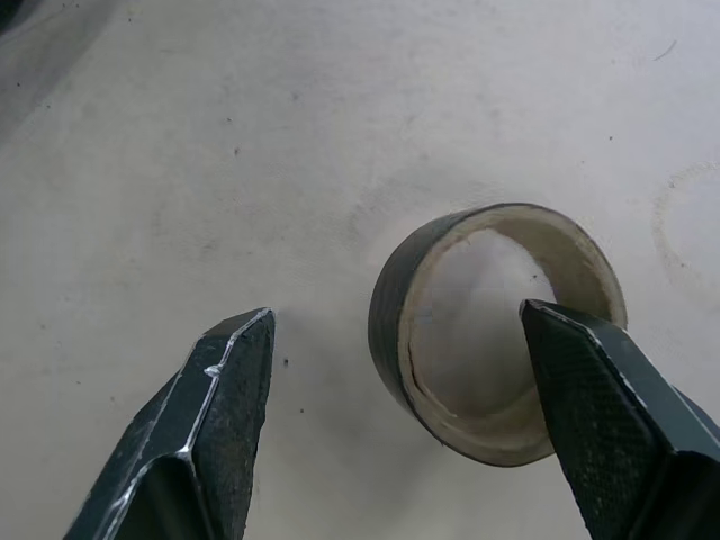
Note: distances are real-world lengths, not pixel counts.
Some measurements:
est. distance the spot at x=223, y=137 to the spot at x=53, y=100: 4 cm
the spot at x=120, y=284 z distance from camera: 11 cm
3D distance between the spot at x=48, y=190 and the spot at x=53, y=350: 4 cm
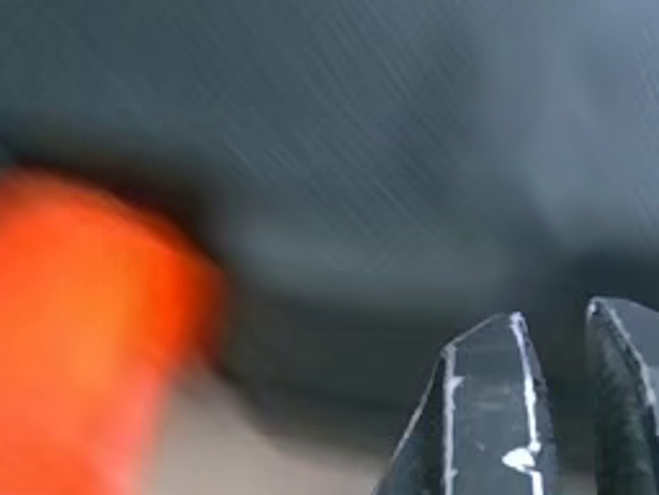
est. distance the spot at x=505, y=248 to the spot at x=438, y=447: 4 cm
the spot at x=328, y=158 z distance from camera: 11 cm
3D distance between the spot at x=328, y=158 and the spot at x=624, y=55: 4 cm
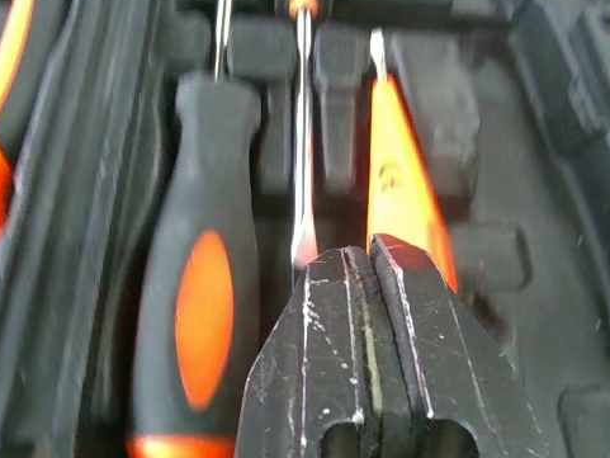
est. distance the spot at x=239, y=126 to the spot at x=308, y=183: 2 cm
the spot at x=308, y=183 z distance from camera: 12 cm
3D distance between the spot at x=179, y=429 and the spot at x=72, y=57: 9 cm
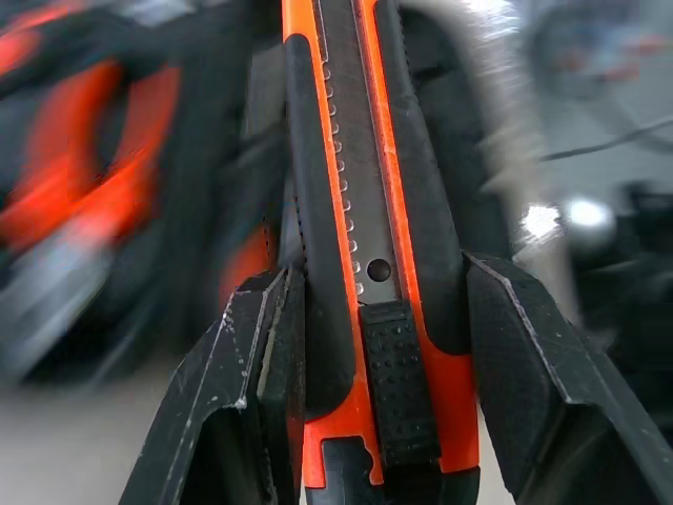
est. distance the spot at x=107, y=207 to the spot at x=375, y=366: 12 cm
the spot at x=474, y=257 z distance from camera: 9 cm
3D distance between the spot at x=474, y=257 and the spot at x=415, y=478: 5 cm
